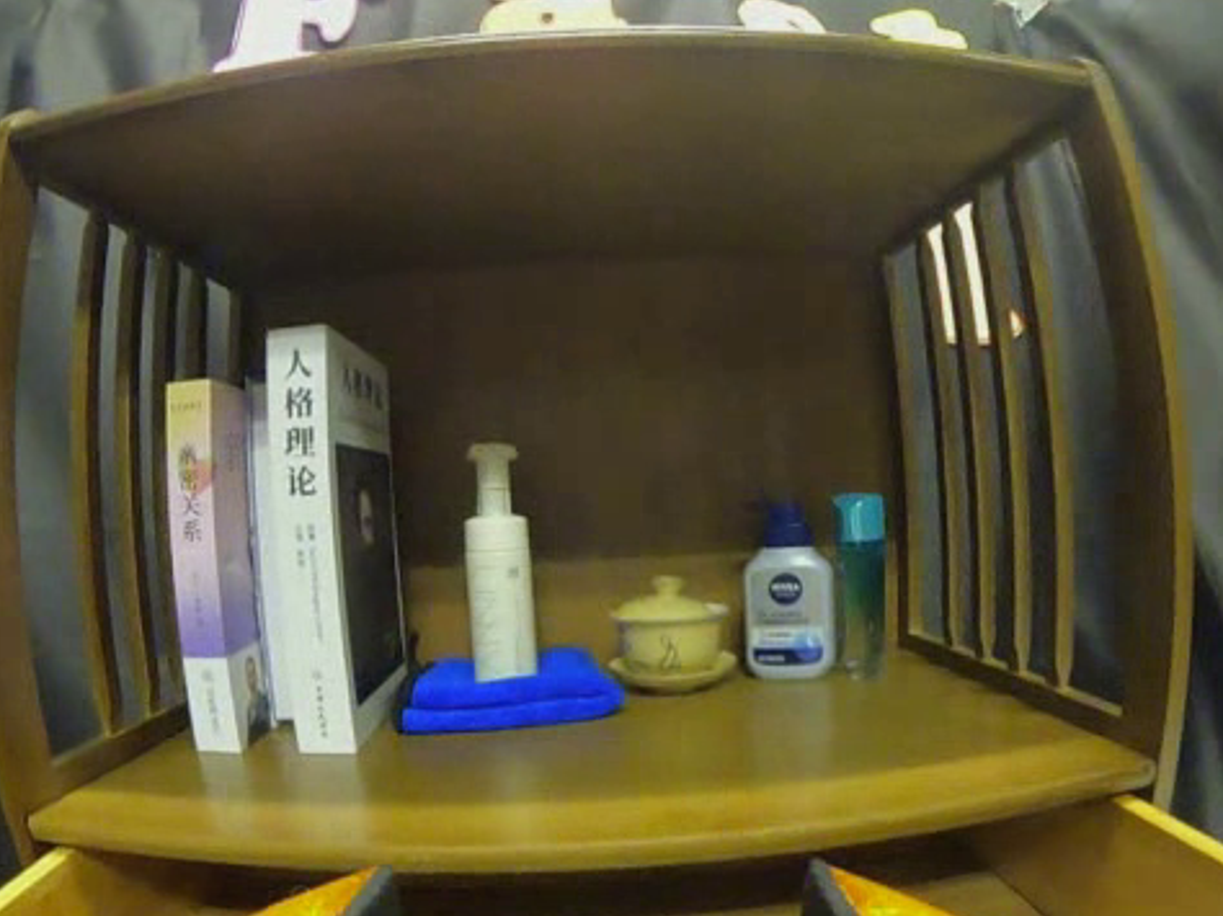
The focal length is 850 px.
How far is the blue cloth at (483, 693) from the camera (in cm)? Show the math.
True size ≈ 12.7 cm
Endpoints: (406, 702), (614, 679)
Size in pixels = √((614 − 406)² + (702 − 679)²) = 209 px
Depth = focal length × true size / size in pixels = 850 × 12.7 / 209 = 51.7 cm
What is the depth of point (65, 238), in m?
0.802
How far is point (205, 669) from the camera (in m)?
0.434
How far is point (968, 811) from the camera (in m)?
0.321
